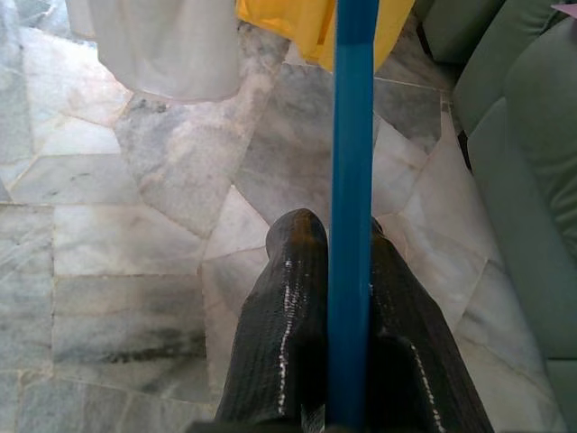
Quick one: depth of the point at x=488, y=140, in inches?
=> 34.5 in
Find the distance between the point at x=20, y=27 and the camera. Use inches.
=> 36.7 in
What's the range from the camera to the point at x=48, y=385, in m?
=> 0.627 m
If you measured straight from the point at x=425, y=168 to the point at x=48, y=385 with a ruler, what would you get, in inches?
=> 37.6 in
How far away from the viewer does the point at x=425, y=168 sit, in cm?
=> 98.6 cm
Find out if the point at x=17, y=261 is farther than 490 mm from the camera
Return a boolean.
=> true
